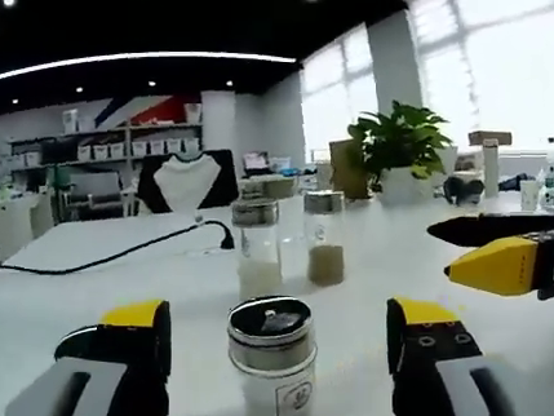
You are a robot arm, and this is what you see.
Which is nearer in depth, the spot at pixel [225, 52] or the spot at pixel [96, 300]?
the spot at pixel [96, 300]
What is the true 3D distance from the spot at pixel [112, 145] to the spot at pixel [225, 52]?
2.65 meters
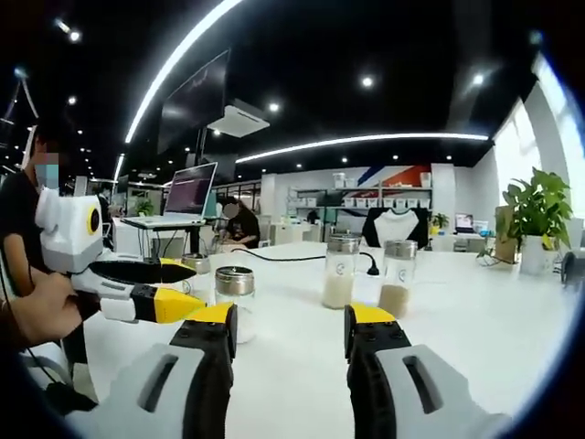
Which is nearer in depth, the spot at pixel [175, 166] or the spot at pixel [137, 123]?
the spot at pixel [137, 123]
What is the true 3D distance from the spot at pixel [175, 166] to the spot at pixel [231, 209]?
4.25 meters
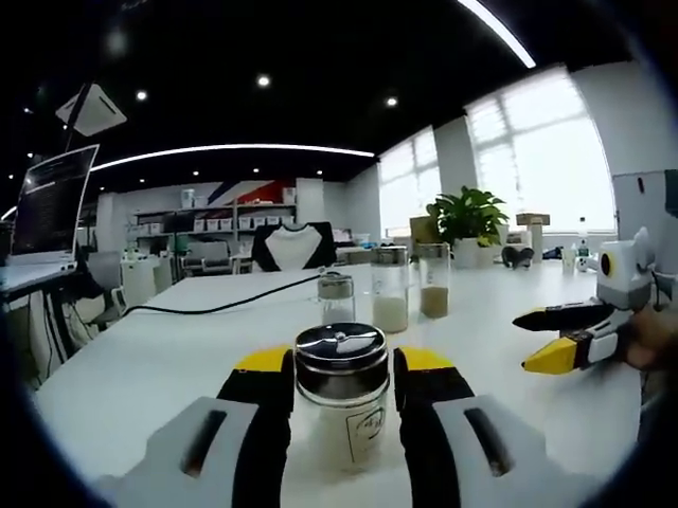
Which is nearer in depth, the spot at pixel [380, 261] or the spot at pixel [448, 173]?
the spot at pixel [380, 261]
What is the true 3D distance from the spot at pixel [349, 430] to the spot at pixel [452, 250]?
0.98 meters
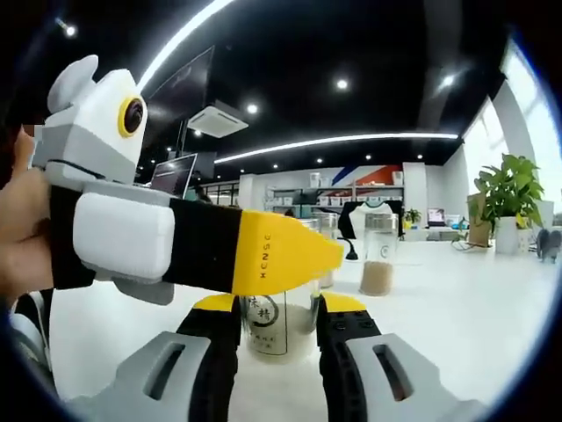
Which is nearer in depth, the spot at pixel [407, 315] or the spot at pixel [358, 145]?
the spot at pixel [407, 315]
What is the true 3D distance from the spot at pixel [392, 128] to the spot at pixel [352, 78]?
1.84 meters
